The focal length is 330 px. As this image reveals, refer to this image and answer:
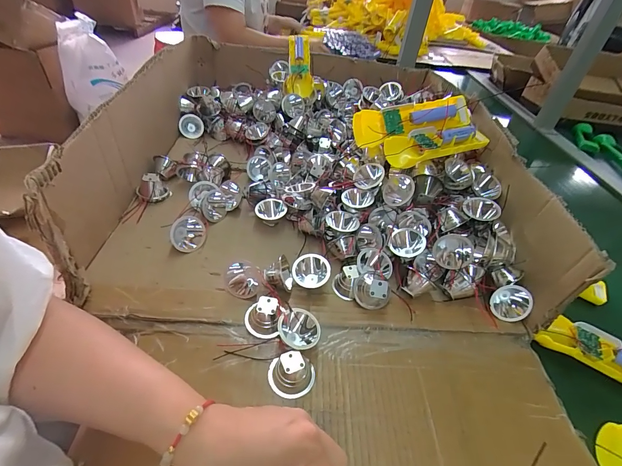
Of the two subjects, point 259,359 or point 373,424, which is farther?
point 259,359

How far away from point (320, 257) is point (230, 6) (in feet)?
1.987

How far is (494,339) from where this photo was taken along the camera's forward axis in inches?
13.86

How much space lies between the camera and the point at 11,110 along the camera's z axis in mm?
1158

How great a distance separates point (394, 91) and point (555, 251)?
1.233 feet

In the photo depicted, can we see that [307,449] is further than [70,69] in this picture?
No

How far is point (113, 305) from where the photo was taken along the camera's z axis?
1.092 ft

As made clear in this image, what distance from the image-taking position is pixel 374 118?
1.386 ft

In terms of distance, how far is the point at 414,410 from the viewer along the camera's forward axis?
0.301 metres

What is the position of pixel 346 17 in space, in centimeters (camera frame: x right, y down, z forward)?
(11.2, -67.8, 102.7)

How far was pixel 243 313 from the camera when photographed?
1.146 ft

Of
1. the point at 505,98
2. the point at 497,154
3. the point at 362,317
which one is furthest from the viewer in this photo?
the point at 505,98

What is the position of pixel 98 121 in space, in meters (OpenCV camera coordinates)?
(-0.225, -0.118, 0.348)

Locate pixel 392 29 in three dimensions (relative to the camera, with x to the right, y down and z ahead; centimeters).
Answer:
(25.2, -63.1, 101.0)

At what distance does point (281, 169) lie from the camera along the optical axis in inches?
20.45

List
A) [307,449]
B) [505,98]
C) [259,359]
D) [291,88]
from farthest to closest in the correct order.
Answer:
[505,98]
[291,88]
[259,359]
[307,449]

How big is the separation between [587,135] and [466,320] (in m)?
0.645

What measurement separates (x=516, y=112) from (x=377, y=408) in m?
0.849

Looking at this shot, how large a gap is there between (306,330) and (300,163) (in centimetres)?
29.7

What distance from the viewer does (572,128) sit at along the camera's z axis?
742 mm

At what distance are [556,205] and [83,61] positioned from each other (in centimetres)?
135.1

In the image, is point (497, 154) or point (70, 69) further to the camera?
point (70, 69)

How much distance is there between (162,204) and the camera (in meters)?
0.454
